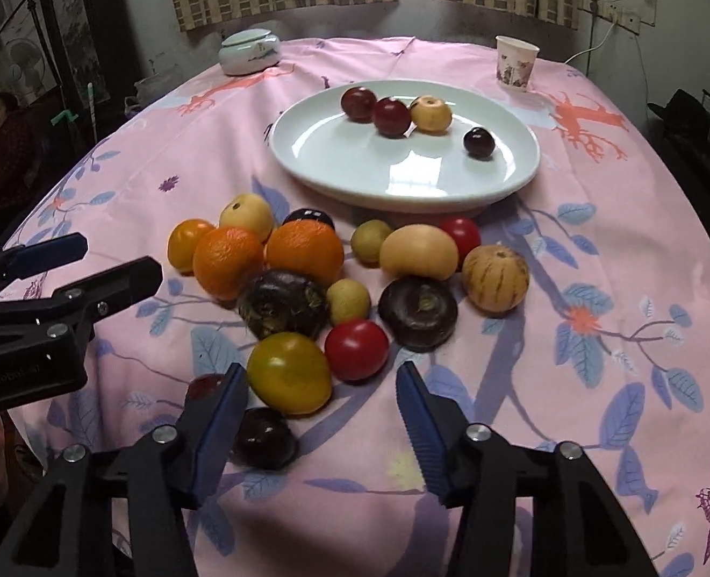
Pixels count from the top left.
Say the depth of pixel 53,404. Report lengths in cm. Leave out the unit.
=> 13.8
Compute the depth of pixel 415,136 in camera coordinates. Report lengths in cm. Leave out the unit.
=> 30.8
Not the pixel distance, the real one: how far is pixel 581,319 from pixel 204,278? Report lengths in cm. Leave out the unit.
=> 23.9
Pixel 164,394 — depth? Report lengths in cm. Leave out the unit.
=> 15.5
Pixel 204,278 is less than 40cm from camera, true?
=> Yes
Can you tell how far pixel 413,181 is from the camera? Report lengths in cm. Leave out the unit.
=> 26.3
